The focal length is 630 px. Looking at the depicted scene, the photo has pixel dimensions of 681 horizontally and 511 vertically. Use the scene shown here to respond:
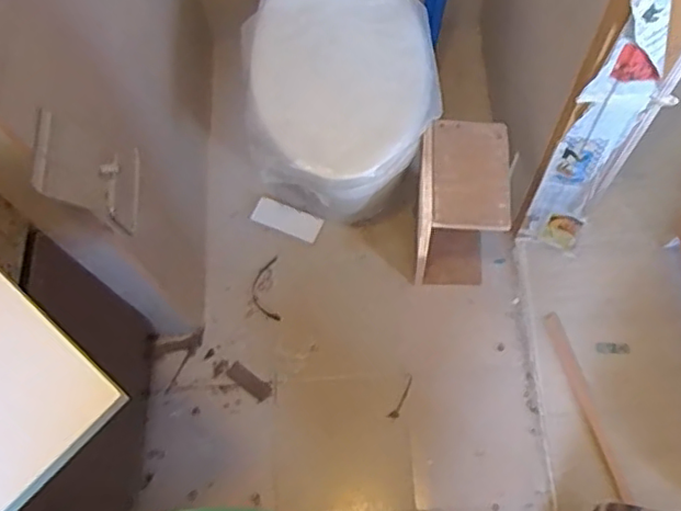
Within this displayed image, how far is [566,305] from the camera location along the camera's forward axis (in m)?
1.442

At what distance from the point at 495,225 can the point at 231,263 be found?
69.6 centimetres

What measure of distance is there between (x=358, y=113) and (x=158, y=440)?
0.843 metres

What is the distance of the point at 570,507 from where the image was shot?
126.4 centimetres

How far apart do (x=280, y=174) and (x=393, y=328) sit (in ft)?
1.589

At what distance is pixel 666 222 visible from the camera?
1505 millimetres

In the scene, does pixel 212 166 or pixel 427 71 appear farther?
pixel 212 166

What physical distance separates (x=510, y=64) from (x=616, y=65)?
706mm

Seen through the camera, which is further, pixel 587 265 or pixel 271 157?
pixel 587 265

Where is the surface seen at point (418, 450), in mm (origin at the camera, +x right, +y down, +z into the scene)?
(174, 434, 1388)

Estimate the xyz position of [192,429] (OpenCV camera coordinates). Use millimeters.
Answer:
(-334, 394, 1439)

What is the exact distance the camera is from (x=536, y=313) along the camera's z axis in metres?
1.448

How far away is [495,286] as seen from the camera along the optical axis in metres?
1.492

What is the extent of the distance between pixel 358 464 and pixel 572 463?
0.464m

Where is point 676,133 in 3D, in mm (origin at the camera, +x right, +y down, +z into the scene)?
(850, -310, 1538)

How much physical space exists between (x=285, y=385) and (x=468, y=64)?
993 mm

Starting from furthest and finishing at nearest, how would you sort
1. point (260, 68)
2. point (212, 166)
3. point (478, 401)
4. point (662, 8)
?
point (212, 166)
point (478, 401)
point (260, 68)
point (662, 8)

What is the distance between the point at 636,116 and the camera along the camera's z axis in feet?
3.445

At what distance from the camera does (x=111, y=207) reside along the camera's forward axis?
898mm

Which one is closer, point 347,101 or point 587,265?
point 347,101

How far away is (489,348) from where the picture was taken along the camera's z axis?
4.761 feet

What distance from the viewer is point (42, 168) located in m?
0.819

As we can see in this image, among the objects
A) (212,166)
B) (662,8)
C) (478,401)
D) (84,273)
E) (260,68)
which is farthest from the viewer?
(212,166)
